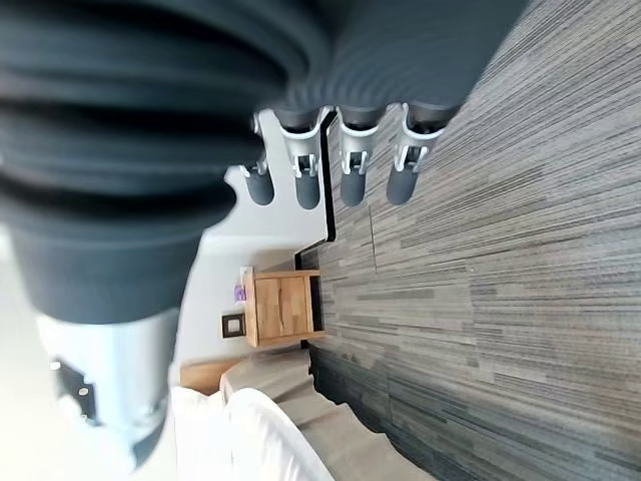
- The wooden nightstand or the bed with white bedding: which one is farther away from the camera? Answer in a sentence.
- It would be the wooden nightstand.
